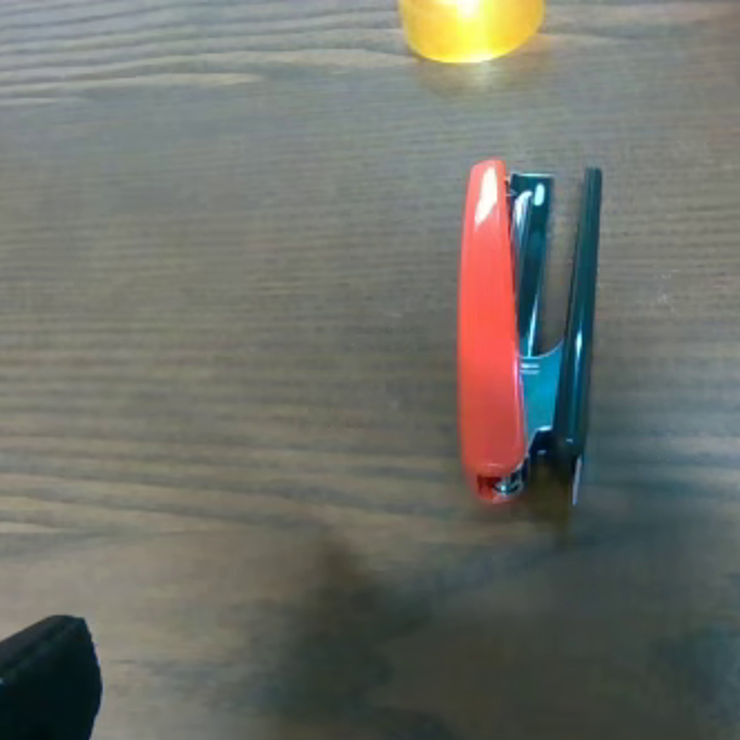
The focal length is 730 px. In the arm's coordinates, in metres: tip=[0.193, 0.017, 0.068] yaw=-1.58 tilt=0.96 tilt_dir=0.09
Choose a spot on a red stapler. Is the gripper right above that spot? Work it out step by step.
Red stapler: pixel (522, 335)
Spot straight below the gripper: (467, 716)
Error right in the image ≈ 0.018 m
Error up in the image ≈ 0.091 m
Image right, in the arm's axes = (cos(yaw), sin(yaw)) = (cos(-1.58), sin(-1.58)) = (-0.009, -1.000)
Image up, in the arm's axes = (-sin(yaw), cos(yaw)) = (1.000, -0.009)
Move = error right × image right + error up × image up = 0.018 × (-0.009, -1.000) + 0.091 × (1.000, -0.009) = (0.091, -0.019) m
Target = tip + move = (0.193, 0.017) + (0.091, -0.019) = (0.284, -0.002) m
Length of the move = √(0.091² + (-0.019)²) = 0.093 m
Lined up (within 0.02 m)? 0.093 ≥ 0.02, so no
